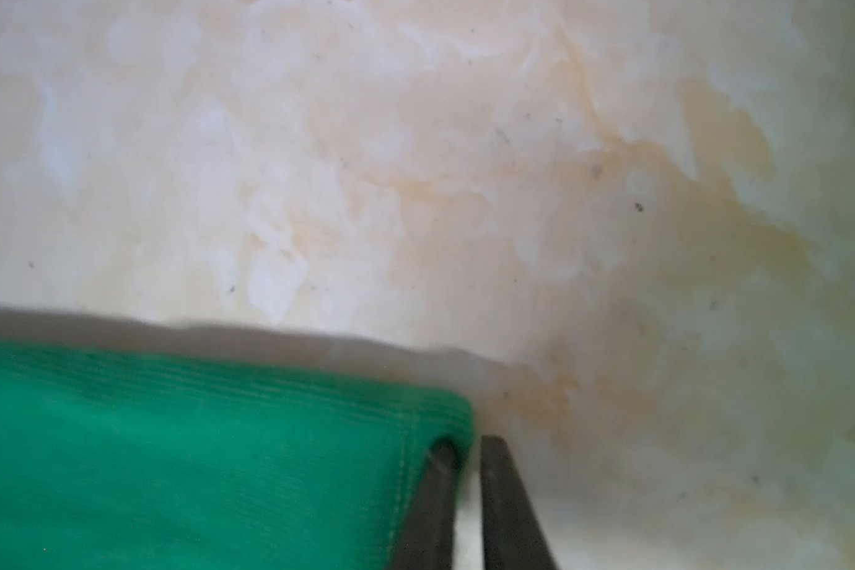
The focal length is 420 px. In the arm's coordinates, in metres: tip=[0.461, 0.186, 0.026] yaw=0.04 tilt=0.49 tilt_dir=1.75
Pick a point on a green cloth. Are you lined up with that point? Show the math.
Green cloth: pixel (76, 482)
Spot straight below the gripper: (462, 454)
Error right in the image ≈ -0.102 m
Error up in the image ≈ -0.009 m
Image right, in the arm's axes = (cos(yaw), sin(yaw)) = (cos(0.04), sin(0.04)) = (0.999, 0.040)
Image up, in the arm's axes = (-sin(yaw), cos(yaw)) = (-0.040, 0.999)
Move = error right × image right + error up × image up = -0.102 × (0.999, 0.040) + (-0.009) × (-0.040, 0.999) = (-0.102, -0.013) m
New position = tip + move = (0.461, 0.186) + (-0.102, -0.013) = (0.359, 0.173) m
Length of the move = √((-0.102)² + (-0.013)²) = 0.103 m
Lined up (within 0.02 m)? 0.103 ≥ 0.02, so no
